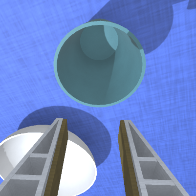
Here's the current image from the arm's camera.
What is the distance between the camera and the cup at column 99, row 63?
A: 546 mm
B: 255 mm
B
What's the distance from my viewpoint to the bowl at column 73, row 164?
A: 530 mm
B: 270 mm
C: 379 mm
C
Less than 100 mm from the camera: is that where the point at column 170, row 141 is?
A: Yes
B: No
B
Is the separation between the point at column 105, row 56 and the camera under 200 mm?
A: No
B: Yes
A
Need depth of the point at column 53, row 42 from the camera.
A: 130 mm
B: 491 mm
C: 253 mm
C
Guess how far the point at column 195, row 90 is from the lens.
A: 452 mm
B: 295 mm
B
